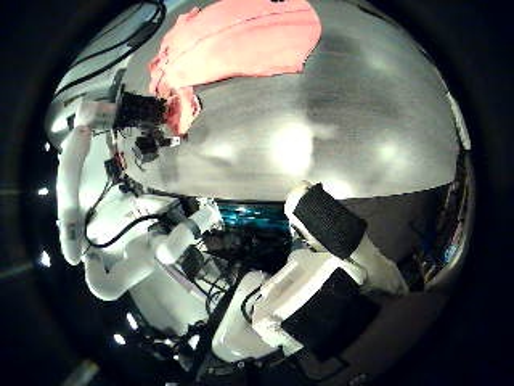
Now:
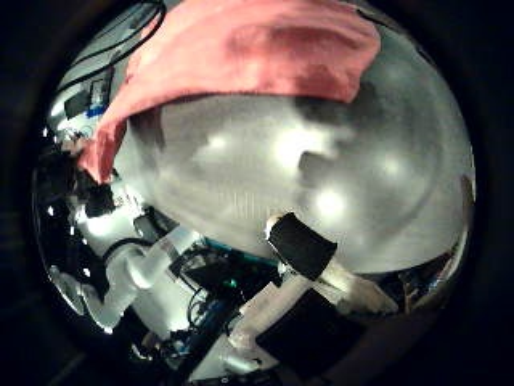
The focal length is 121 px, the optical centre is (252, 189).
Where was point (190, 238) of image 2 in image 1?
[211, 219]
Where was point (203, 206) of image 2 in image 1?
[228, 169]
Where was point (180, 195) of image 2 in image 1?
[208, 167]
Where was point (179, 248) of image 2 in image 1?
[201, 227]
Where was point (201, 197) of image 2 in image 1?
[227, 160]
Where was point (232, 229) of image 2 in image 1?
[250, 180]
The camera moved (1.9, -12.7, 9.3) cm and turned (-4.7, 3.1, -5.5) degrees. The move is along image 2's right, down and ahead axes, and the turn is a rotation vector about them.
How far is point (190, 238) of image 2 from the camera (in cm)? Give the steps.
Same point in image 1: (211, 219)
Lens distortion: too large to triangulate
Depth ≈ 43.8 cm
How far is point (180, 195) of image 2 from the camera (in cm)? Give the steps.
Same point in image 1: (208, 167)
Lens distortion: too large to triangulate
Depth ≈ 25.5 cm
